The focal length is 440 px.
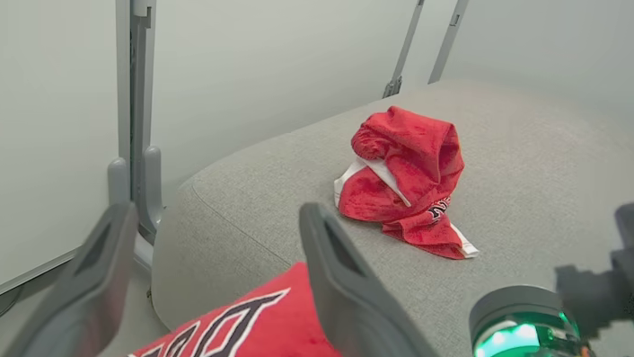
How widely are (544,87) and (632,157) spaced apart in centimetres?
54.3

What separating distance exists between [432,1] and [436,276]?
4.122 ft

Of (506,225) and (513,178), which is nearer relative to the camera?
(506,225)

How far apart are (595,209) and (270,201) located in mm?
442

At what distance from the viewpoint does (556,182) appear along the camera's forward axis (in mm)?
686

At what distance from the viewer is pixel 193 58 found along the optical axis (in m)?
0.792

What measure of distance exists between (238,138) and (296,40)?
0.872 ft

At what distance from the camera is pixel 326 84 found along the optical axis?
1247 millimetres

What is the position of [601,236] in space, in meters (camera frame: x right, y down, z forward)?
(0.344, 0.071, 0.594)

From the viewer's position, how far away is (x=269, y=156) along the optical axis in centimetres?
62.1

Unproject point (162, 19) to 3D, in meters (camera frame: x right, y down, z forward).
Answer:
(-0.252, -0.265, 0.696)

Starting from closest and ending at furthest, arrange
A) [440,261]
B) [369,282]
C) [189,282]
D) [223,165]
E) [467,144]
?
1. [369,282]
2. [440,261]
3. [189,282]
4. [223,165]
5. [467,144]

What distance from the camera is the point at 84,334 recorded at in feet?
0.221

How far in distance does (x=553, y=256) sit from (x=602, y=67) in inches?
37.19

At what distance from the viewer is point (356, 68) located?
1.344 m

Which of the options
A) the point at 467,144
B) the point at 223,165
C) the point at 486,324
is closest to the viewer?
the point at 486,324

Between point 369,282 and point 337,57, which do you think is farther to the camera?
point 337,57

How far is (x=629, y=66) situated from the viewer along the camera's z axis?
3.995 ft

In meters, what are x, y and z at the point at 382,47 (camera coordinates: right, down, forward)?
(0.198, -0.404, 1.412)

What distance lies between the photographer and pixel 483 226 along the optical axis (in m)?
0.546

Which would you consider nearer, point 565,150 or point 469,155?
point 469,155

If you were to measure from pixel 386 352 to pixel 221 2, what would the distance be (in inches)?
32.41

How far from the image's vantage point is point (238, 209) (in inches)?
20.51
